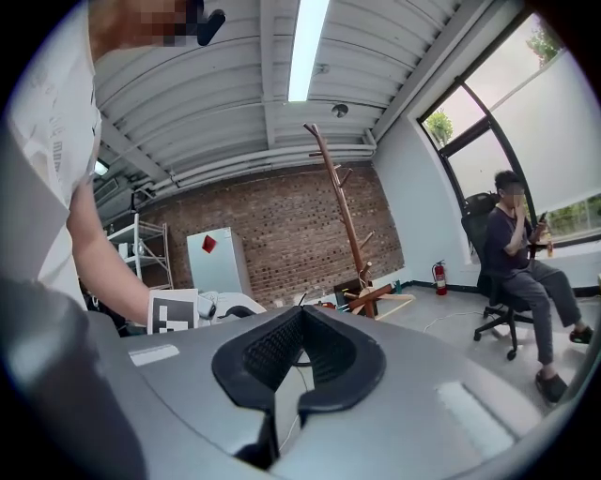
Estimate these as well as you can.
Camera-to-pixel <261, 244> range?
2.00 metres
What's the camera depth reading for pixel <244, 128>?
1.61 metres
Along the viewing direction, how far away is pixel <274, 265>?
1.98 metres
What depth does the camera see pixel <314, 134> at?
0.64 metres
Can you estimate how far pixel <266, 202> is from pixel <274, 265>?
0.96 metres
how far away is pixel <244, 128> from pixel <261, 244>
1.67 metres
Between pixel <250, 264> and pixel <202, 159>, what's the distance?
1.89 metres
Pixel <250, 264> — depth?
1.93 metres
